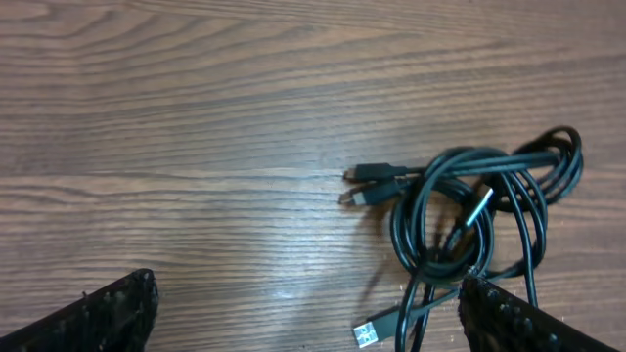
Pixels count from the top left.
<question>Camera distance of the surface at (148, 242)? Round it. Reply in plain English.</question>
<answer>The distance between the lens and the surface at (148, 242) is 19 centimetres.</answer>
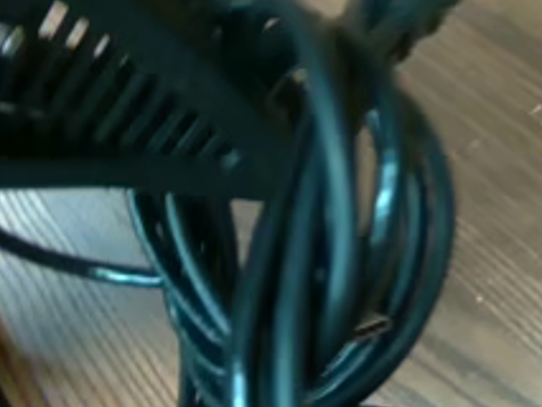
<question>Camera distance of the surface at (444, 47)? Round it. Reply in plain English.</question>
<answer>The distance between the lens and the surface at (444, 47) is 33 centimetres.</answer>
